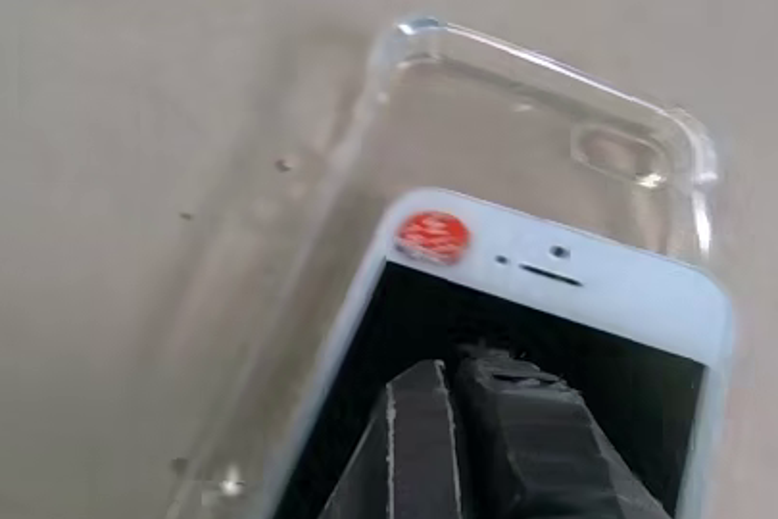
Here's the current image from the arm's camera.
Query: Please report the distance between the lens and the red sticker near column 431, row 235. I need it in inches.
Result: around 4.3 inches
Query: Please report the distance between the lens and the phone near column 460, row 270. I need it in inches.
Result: around 4.1 inches
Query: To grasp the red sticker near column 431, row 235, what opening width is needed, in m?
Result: around 0.010 metres
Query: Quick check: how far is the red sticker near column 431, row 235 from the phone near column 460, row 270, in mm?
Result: around 8 millimetres
